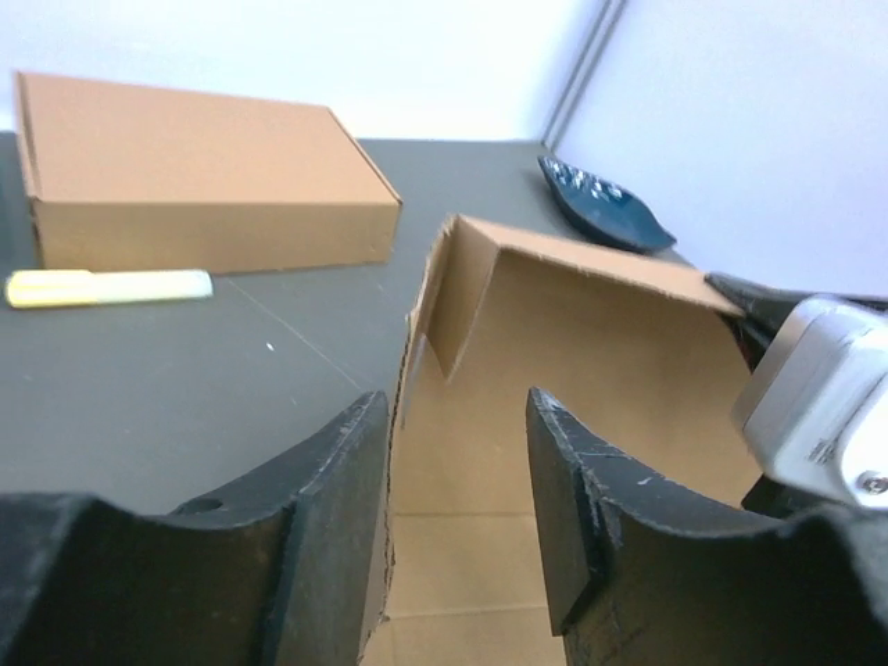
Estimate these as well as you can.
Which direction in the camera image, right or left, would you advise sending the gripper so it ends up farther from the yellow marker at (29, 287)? right
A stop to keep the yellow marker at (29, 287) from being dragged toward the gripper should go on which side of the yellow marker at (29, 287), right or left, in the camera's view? right
